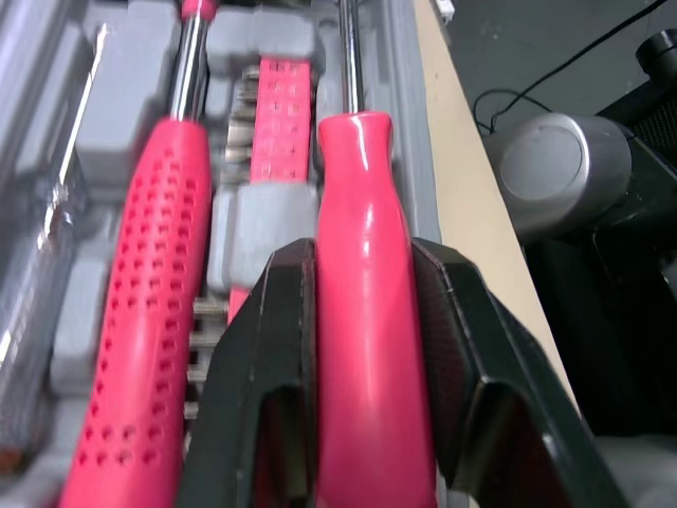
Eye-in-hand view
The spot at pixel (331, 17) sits 16 cm from the camera.
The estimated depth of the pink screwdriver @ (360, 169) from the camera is 10 cm.
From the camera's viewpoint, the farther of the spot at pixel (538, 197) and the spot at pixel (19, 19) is the spot at pixel (538, 197).
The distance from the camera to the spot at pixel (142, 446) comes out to 8 cm.
